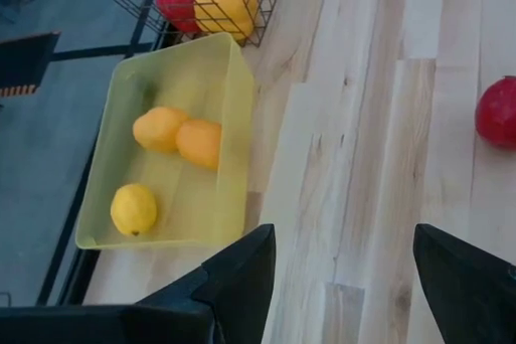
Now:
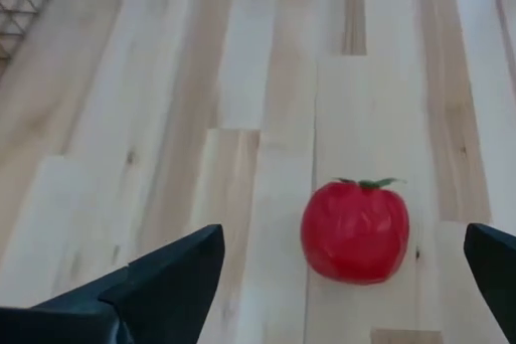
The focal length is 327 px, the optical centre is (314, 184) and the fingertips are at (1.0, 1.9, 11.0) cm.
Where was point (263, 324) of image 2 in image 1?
[441, 182]
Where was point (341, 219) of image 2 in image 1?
[509, 102]
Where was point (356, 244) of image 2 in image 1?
out of view
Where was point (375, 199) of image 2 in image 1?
out of view
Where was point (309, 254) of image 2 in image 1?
[482, 127]
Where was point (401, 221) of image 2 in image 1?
out of view
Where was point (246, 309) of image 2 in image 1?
[430, 172]
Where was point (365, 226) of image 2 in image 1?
out of view
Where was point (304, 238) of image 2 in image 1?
[478, 117]
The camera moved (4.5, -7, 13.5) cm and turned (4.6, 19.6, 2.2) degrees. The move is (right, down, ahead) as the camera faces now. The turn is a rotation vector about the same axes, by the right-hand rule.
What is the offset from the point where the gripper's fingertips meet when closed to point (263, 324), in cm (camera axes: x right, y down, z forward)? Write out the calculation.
Same point in image 1: (441, 182)
Lens distortion: small
Without the rotation = (441, 182) rotated by (-4.6, -19.6, -2.2) degrees = (324, 205)
Disparity in y = 205 - 324 = -119 px
Pixels from centre = 205 - 184 = 21 px
Depth = (focal length × move down - pixels from centre × move ahead) / disparity = (327 × (-7) - 21 × 13.5) / (-119) = (-2289 - 283.5) / (-119) = -2572.5 / (-119) = 21.6 cm
Right of the camera = (x - centre x) × depth / focal length = (263 - 314) × 21.6 / 327 = -3.4 cm
Down from the camera = (y - centre y) × depth / focal length = (324 - 184) × 21.6 / 327 = 9.2 cm
Offset = (right, down, depth) - fingertips = (-3.4, 9.2, 21.6) - (1.0, 1.9, 11.0) = (-4.4, 7.3, 10.6) cm
Would closing now pinch that exact spot? no
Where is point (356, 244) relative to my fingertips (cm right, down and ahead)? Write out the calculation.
Same point in image 1: out of view, so can't triangulate
Depth by eye ≈ 17.1 cm
Right of the camera = (x - centre x) × depth / focal length = (356 - 314) × 17.1 / 327 = 2.2 cm
Down from the camera = (y - centre y) × depth / focal length = (244 - 184) × 17.1 / 327 = 3.1 cm
Offset = (right, down, depth) - fingertips = (2.2, 3.1, 17.1) - (1.0, 1.9, 11.0) = (1.2, 1.2, 6.1) cm
Would closing now pinch that exact spot? no
